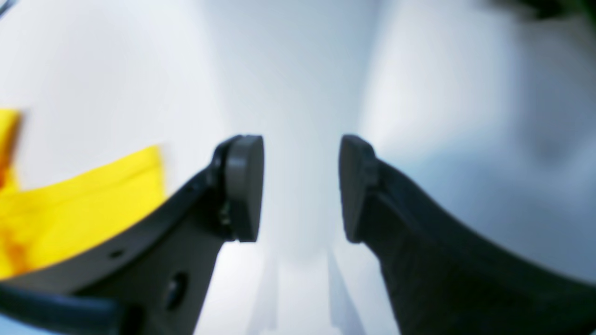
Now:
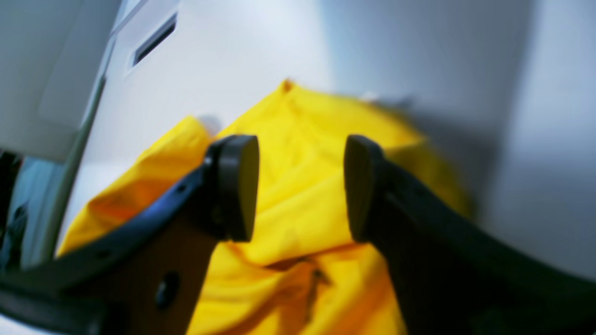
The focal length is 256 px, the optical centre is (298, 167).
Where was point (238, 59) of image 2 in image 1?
[112, 40]
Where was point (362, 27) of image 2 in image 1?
[261, 30]
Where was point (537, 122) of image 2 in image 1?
[400, 134]
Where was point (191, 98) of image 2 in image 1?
[41, 82]
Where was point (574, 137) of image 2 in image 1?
[423, 146]
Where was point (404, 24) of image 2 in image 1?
[301, 35]
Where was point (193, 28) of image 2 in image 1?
out of view
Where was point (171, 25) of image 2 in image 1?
out of view
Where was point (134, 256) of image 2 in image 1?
on the gripper
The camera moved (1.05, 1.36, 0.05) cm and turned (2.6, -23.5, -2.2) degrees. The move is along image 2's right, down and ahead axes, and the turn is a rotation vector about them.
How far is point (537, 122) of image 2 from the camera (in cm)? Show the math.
Match in image 1: (400, 134)
Lens distortion: small
Without the rotation = (400, 134) rotated by (-2.6, 23.5, 2.2) degrees = (556, 145)
Shift in y = 145 - 122 = 23 px
Pixels from centre = 145 - 167 = -22 px
Depth = (focal length × move down - pixels from centre × move ahead) / shift = (256 × 1.36 - (-22) × 0.05) / 23 = (348.16 - (-1.1)) / 23 = 349.26 / 23 = 15.2 cm
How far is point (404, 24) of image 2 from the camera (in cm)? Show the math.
Match in image 1: (301, 35)
Lens distortion: small
Without the rotation = (301, 35) rotated by (-2.6, 23.5, 2.2) degrees = (417, 40)
Shift in y = 40 - 24 = 16 px
Pixels from centre = 40 - 167 = -127 px
Depth = (focal length × move down - pixels from centre × move ahead) / shift = (256 × 1.36 - (-127) × 0.05) / 16 = (348.16 - (-6.35)) / 16 = 354.51 / 16 = 22.2 cm
